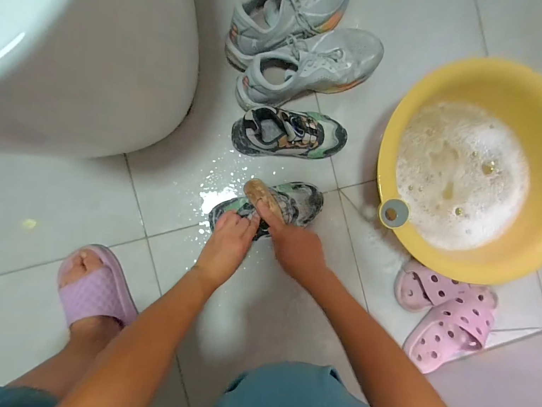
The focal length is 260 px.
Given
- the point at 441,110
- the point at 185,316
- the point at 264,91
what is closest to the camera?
the point at 185,316

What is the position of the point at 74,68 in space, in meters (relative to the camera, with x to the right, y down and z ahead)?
(-0.242, -0.166, 0.320)

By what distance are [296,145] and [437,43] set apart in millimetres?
395

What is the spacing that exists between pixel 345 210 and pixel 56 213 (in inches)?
22.24

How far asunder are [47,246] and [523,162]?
0.924 m

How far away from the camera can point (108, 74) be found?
14.32 inches

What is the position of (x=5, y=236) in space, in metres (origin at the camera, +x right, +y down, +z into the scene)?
(-0.483, 0.060, 0.474)

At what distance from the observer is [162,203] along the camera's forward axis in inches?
20.37

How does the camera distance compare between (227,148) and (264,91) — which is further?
(227,148)

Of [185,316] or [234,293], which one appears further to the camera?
[234,293]

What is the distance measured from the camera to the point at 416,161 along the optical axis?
49.5 centimetres

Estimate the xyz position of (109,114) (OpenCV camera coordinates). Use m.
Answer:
(-0.244, -0.135, 0.392)

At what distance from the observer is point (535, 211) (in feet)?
1.576

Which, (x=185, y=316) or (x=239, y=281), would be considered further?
(x=239, y=281)

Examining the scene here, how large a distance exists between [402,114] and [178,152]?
1.337 feet

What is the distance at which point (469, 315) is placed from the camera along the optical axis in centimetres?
51.9

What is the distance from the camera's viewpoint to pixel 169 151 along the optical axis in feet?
1.684

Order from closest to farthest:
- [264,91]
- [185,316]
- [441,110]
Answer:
[185,316]
[264,91]
[441,110]

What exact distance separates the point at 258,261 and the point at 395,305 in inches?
11.91

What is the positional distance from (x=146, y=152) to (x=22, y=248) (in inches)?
11.36

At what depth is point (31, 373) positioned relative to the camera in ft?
1.070

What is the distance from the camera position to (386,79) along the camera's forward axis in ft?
1.818

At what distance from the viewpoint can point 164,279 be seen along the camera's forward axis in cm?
50.9
